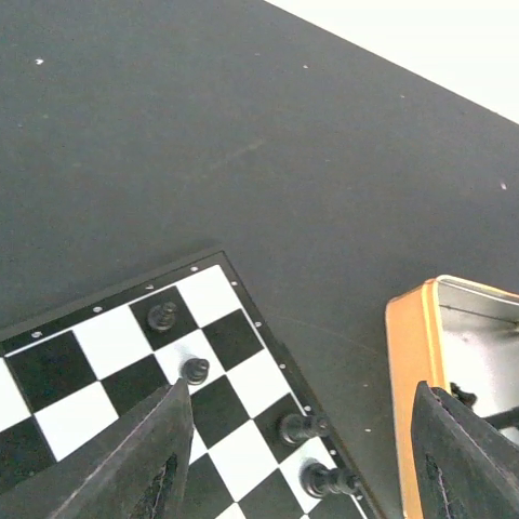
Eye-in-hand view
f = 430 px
- If the end effector travels 200 mm straight along where it's pointed, does it stop short of the chessboard at (57, 377)?
= no
- Do we move right or left to line up with the tiny black pawn at (163, 314)?
= left
- Left or right: where is the chessboard at (57, 377) relative to the jaws?
= left
- From the fingertips, how far forward (along the gripper axis) is the tiny black pawn at (163, 314)? I need it in millimetres. Number only.
= 128
